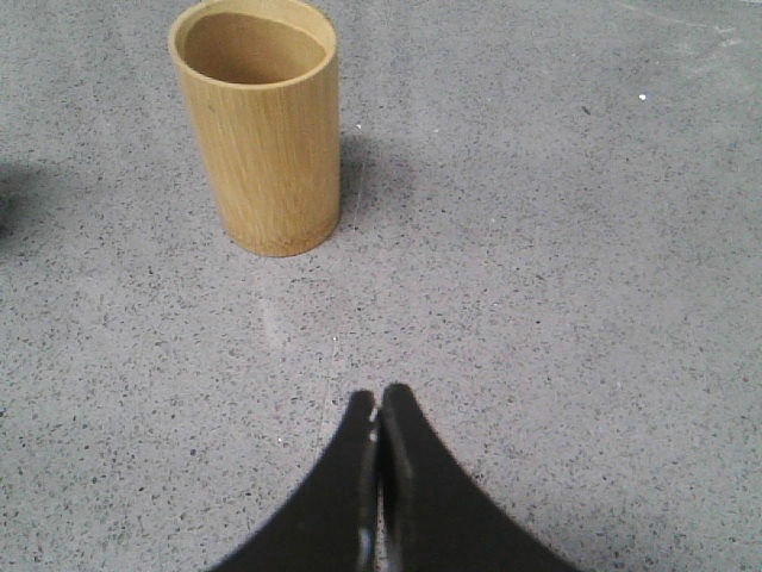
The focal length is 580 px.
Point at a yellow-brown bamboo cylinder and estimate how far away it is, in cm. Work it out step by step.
Location: (255, 60)
Opposite edges: (194, 129), (337, 126)
Size in the image = sqrt((337 - 194)**2 + (129 - 126)**2) = 143 px
True size ~ 7.4 cm
Distance = focal length * true size / size in the image = 580 * 7.4 / 143 = 30.0 cm
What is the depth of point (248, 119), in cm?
27.3
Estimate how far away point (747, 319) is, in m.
0.362
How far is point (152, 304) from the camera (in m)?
0.347
